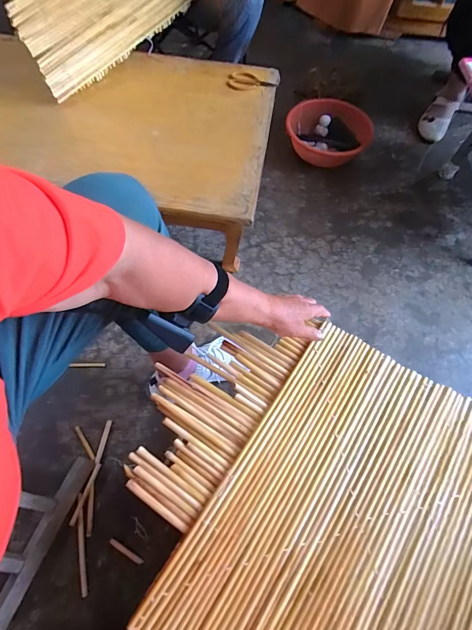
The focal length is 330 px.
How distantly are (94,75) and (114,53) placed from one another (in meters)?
0.075

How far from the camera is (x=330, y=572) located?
1.294 feet

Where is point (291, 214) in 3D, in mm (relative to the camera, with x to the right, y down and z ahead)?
(171, -307, 1004)

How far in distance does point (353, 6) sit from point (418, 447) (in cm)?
180.2

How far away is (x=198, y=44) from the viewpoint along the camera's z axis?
1247 millimetres

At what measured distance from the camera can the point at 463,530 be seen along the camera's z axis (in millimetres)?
418

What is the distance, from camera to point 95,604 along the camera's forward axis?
1.902 ft

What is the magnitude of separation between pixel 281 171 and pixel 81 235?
957 millimetres

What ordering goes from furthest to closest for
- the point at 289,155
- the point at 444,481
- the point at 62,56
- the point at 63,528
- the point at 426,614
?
the point at 289,155 → the point at 62,56 → the point at 63,528 → the point at 444,481 → the point at 426,614

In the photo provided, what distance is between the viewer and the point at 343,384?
502 millimetres

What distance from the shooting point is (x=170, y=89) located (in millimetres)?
870

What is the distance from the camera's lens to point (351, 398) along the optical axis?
495mm

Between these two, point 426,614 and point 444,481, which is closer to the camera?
point 426,614

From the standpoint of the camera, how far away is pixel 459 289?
34.78 inches

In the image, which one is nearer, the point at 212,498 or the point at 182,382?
the point at 212,498

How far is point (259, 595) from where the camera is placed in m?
0.384

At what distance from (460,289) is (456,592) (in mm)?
726

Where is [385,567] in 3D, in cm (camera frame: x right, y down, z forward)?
(18.1, 30.6, 39.6)

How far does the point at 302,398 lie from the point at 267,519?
0.543 ft

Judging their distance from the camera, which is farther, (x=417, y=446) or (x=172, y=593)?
(x=417, y=446)

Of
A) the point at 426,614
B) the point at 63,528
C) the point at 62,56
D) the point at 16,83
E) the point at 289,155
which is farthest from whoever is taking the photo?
the point at 289,155

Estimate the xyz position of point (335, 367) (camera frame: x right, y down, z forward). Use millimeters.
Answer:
(157, 83, 513)

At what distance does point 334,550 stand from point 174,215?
62.0cm
